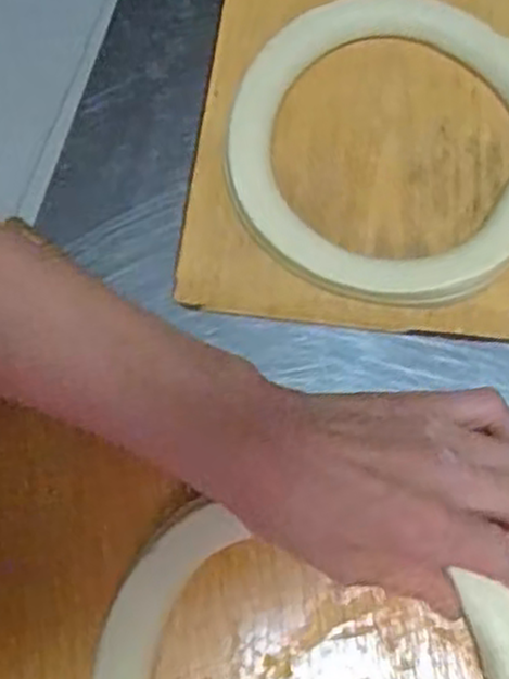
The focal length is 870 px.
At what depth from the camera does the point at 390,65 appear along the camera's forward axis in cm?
46.5

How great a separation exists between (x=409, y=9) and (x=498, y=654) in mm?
322

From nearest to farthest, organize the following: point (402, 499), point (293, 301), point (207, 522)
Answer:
point (402, 499) < point (207, 522) < point (293, 301)

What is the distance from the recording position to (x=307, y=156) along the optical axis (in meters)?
0.45

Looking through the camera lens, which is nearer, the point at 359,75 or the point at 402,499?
the point at 402,499

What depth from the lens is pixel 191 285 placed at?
433 mm

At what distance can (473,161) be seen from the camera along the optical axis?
451 mm

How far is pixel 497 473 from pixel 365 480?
0.06 metres

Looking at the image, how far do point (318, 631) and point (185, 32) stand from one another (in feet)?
1.05

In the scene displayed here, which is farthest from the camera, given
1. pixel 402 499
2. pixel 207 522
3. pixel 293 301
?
pixel 293 301

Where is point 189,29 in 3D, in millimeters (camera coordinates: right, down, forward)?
(-37, -175, 481)

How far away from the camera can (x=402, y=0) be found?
456 mm

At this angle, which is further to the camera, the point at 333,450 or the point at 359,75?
the point at 359,75

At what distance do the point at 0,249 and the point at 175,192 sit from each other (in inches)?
5.98

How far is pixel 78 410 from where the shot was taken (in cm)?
33.5

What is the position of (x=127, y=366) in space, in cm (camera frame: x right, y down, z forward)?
(-4.7, 0.9, 32.9)

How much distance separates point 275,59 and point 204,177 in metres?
0.08

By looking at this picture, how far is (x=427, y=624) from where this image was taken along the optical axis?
387 millimetres

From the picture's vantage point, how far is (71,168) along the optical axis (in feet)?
1.51

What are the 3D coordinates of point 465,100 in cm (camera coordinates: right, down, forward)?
(11.6, -13.2, 46.2)

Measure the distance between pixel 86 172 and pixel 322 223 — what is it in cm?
12.7

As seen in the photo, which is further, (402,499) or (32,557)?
(32,557)

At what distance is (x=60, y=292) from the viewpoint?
1.042 ft
